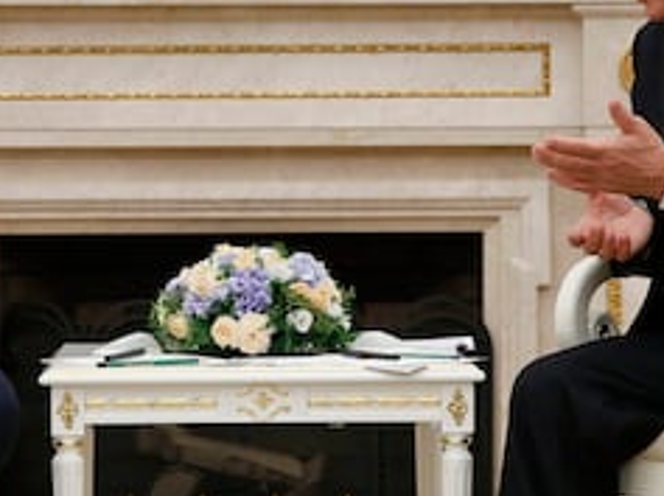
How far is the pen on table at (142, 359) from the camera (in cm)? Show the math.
Edges: (100, 359), (199, 358)
Real size ≈ 15.1 cm
Size in the image = √((199 − 100)² + (359 − 358)²) = 99 px
Focal length ≈ 2840 px
Distance = focal length × real size ÷ size in the image = 2840 × 15.1 ÷ 99 = 433.2 cm
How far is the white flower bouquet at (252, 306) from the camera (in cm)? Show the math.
Edges: (150, 306), (352, 306)
Real size ≈ 31.2 cm
Size in the image = 352 − 150 = 202 px
Distance = focal length × real size ÷ size in the image = 2840 × 31.2 ÷ 202 = 438.7 cm
